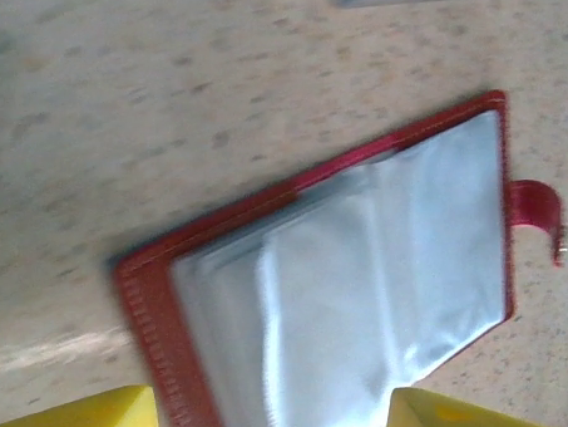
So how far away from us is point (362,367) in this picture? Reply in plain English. The camera depth at point (362,367) is 0.166 meters.
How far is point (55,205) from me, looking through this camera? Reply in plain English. The z-distance from the camera to point (55,205) is 0.111 meters.
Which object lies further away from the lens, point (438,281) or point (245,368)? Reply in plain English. Checking point (438,281) against point (245,368), the farther from the camera turns out to be point (438,281).
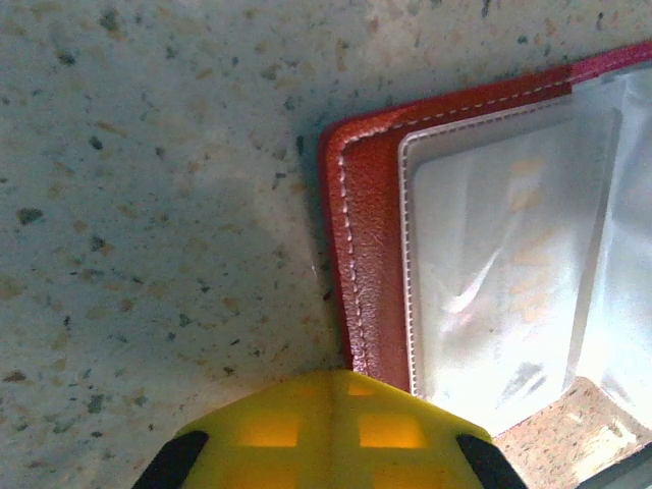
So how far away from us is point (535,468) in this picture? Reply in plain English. The camera depth at point (535,468) is 0.161 meters.
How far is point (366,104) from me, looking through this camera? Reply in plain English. The z-distance from the camera to point (366,104) is 0.072 meters.
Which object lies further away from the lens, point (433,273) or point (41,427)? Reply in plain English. Checking point (433,273) against point (41,427), the farther from the camera turns out to be point (433,273).
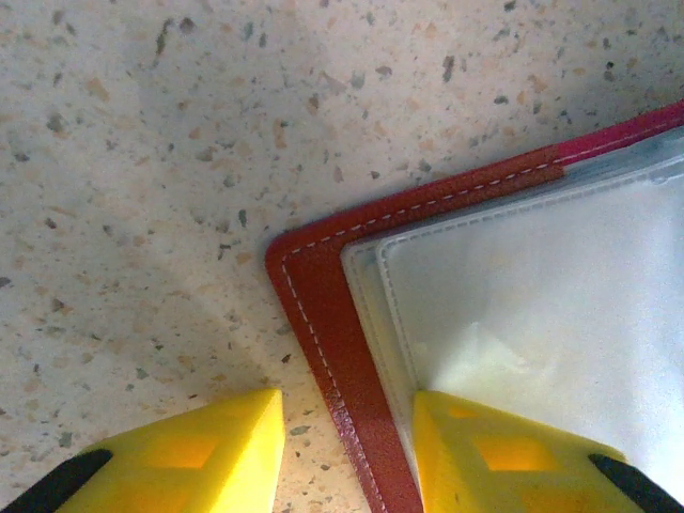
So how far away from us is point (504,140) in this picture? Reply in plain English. The camera depth at point (504,140) is 0.083 meters.
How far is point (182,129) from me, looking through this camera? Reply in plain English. The z-distance from the camera to point (182,129) is 0.069 meters.
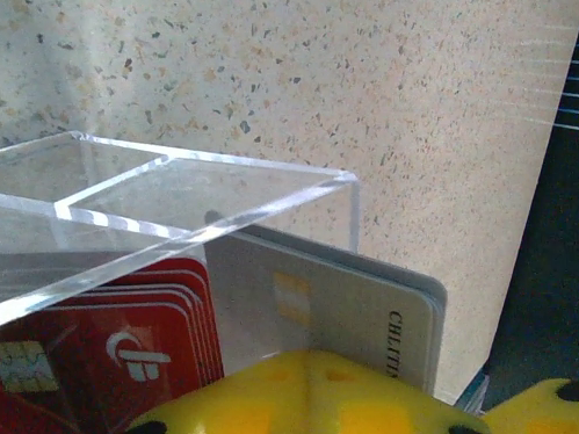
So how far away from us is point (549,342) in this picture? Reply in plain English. The camera depth at point (549,342) is 0.596 meters.
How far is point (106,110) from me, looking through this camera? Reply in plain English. The z-distance from the camera to point (106,110) is 0.111 meters.
